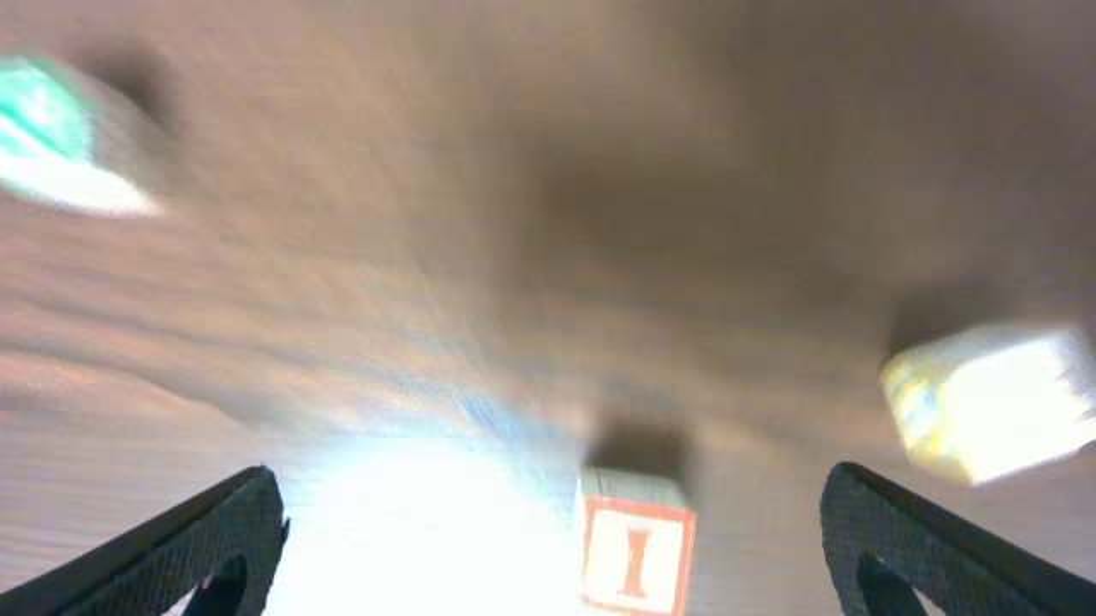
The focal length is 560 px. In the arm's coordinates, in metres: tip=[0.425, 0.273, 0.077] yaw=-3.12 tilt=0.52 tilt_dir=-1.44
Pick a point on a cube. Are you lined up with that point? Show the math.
Cube: pixel (637, 521)
Going straight down, the gripper lands at: (559, 436)
Error right in the image ≈ 0.022 m
Error up in the image ≈ -0.018 m
Image right, in the arm's axes = (cos(yaw), sin(yaw)) = (cos(-3.12), sin(-3.12)) = (-1.000, -0.022)
Image up, in the arm's axes = (-sin(yaw), cos(yaw)) = (0.022, -1.000)
Move = error right × image right + error up × image up = 0.022 × (-1.000, -0.022) + (-0.018) × (0.022, -1.000) = (-0.022, 0.018) m
Goal = tip + move = (0.425, 0.273) + (-0.022, 0.018) = (0.403, 0.291) m
Distance to move = √((-0.022)² + 0.018²) = 0.028 m
Lined up (within 0.02 m)? 0.028 ≥ 0.02, so no
